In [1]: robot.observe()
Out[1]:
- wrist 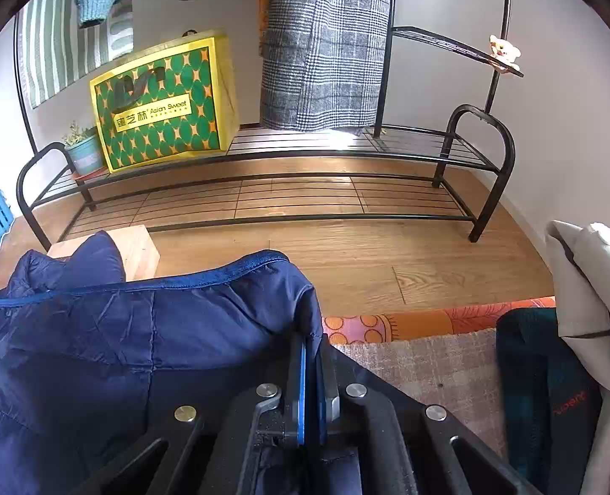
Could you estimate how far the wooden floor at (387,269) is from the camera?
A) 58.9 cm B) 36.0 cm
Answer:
A)
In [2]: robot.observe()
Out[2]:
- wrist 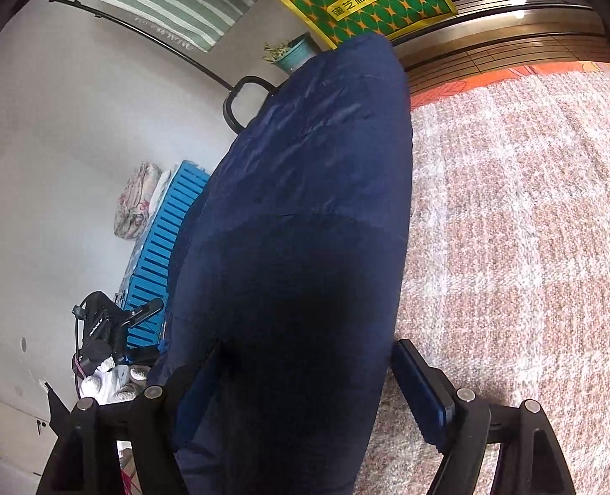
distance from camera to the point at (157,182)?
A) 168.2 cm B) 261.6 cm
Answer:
A)
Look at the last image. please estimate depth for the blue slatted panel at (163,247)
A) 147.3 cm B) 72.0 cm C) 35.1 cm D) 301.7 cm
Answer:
A)
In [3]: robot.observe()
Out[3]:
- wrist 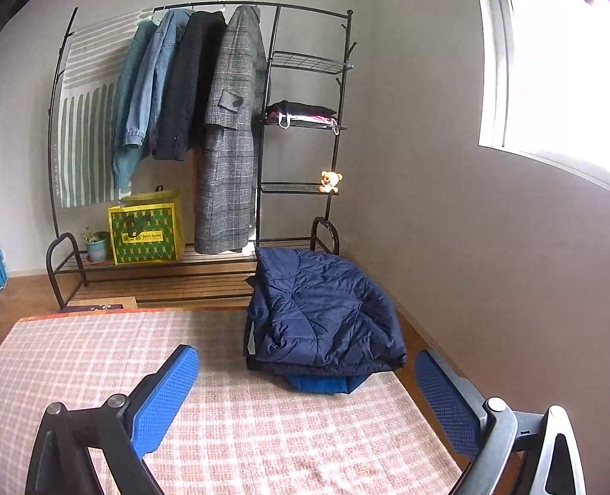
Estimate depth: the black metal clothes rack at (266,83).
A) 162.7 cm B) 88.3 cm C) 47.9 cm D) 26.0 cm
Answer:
B)
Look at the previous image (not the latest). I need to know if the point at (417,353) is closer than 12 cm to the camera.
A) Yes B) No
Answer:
A)
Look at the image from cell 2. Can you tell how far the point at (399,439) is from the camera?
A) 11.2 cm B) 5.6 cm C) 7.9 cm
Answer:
C)
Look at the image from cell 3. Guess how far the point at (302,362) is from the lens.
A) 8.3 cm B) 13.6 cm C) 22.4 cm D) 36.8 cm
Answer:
D)
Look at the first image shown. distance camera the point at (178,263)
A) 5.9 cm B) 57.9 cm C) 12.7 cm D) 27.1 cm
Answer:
B)
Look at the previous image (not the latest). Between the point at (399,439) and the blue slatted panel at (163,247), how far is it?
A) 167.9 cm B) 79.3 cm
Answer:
A)
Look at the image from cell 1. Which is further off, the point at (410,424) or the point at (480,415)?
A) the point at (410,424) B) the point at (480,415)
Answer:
B)
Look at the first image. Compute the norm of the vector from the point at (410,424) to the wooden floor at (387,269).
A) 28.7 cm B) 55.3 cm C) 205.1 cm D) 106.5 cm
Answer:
B)
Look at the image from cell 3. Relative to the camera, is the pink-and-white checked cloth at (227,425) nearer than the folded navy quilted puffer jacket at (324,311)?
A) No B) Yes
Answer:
B)
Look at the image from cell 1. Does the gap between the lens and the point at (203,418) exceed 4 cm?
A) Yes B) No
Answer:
A)
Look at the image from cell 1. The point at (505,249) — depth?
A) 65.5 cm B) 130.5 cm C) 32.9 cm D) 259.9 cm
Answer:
A)
